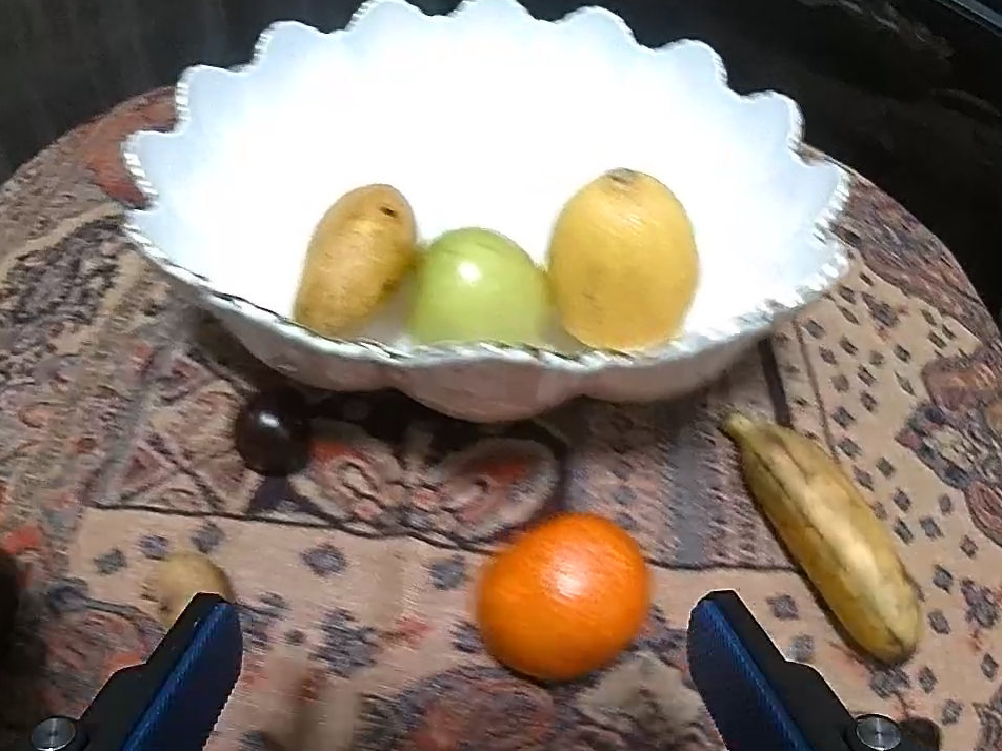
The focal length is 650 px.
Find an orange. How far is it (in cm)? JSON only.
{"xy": [561, 600], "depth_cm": 14.3}
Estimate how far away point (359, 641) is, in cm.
17.3
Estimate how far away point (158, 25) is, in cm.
41.7
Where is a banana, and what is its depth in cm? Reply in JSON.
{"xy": [819, 514], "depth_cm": 17.6}
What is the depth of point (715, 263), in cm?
25.4
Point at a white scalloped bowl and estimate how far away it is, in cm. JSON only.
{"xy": [485, 110], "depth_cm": 32.3}
